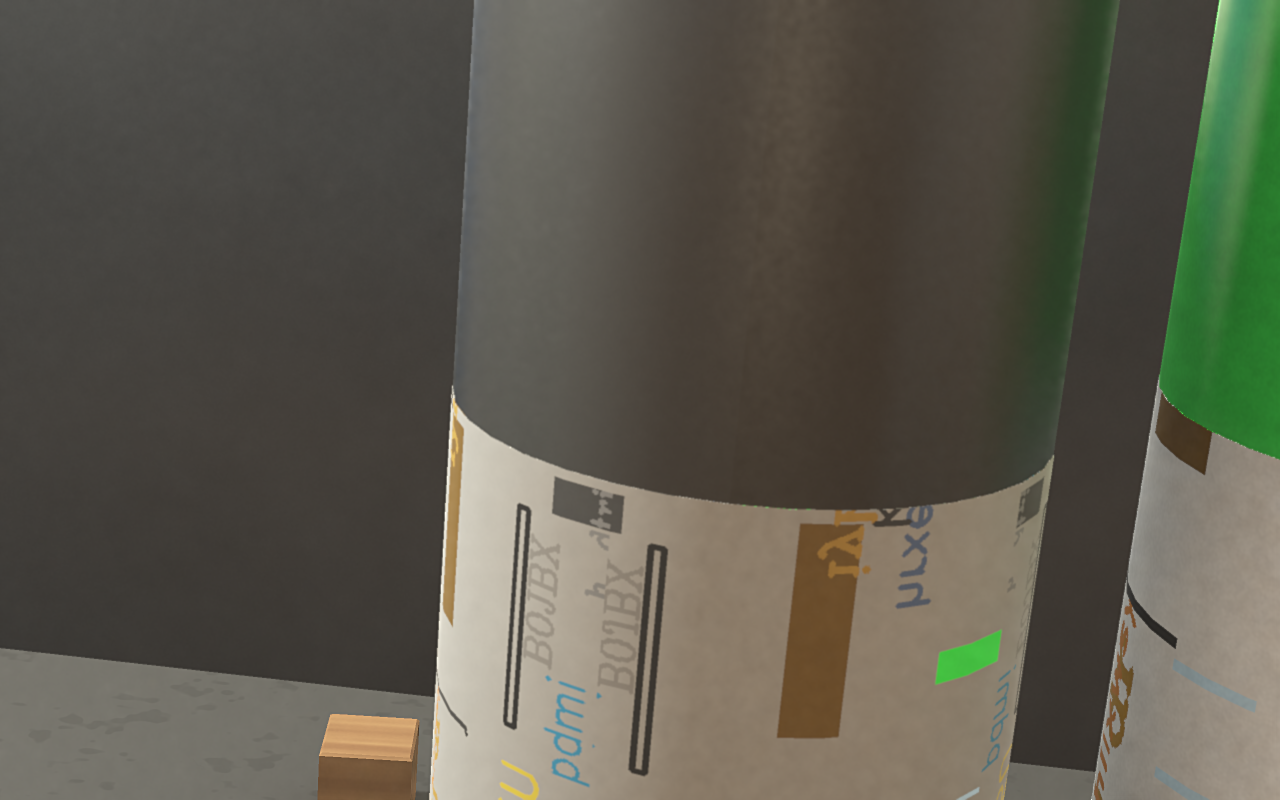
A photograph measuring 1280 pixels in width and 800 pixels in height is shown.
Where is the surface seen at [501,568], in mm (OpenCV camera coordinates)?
(-19, 23, 281)

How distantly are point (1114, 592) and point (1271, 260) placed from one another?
549 mm

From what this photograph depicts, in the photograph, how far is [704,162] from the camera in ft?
0.818

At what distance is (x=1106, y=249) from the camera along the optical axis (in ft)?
2.581

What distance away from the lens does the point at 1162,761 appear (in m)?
0.323

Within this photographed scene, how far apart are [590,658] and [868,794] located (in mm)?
42

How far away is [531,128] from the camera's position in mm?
263

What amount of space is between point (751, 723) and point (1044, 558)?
575 mm

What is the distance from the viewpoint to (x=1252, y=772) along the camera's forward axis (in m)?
0.308

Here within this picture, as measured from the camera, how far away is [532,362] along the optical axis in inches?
10.59

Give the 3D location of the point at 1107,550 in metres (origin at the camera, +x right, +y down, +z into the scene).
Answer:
(0.186, 0.060, 0.821)

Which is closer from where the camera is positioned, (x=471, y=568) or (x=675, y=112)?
(x=675, y=112)

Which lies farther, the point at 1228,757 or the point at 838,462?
the point at 1228,757

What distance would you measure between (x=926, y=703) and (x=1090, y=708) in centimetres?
58.9

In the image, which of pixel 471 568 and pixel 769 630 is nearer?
pixel 769 630

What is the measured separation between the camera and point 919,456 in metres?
0.263

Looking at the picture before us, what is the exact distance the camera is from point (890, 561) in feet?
0.873
